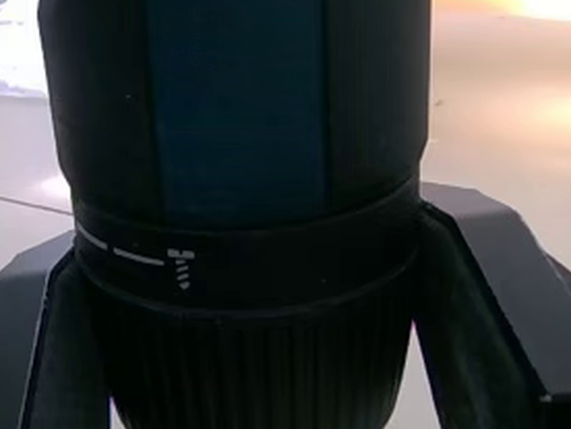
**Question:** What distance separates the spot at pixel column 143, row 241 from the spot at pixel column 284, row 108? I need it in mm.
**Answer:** 18 mm

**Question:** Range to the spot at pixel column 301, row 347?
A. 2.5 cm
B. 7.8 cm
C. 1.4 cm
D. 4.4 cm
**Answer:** B

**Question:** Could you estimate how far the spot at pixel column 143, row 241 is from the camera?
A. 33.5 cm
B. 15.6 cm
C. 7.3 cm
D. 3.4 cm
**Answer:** C

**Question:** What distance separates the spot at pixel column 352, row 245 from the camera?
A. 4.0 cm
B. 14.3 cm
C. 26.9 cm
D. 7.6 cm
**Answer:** D

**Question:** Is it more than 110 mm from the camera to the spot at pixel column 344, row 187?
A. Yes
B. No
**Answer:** B

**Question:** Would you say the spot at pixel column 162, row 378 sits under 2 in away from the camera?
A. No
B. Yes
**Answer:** A

